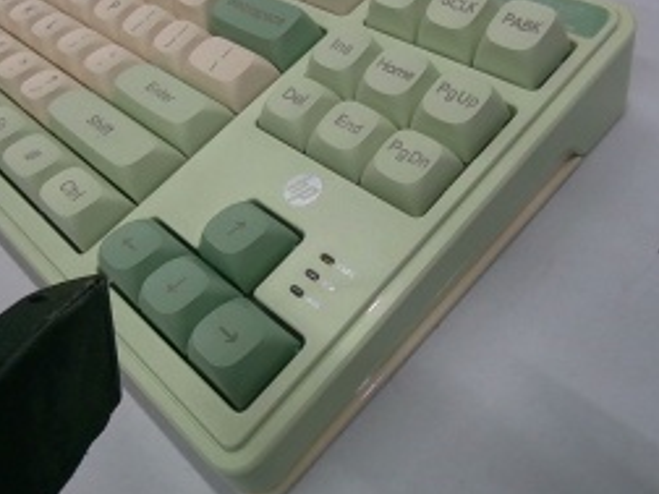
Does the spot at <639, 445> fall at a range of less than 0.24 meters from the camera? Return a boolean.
true

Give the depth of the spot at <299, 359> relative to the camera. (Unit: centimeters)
11.6 centimeters

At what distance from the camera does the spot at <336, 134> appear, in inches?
5.5 inches

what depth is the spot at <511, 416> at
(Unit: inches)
4.9 inches

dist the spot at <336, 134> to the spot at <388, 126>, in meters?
0.013 meters

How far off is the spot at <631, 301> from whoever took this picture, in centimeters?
13.3 centimeters

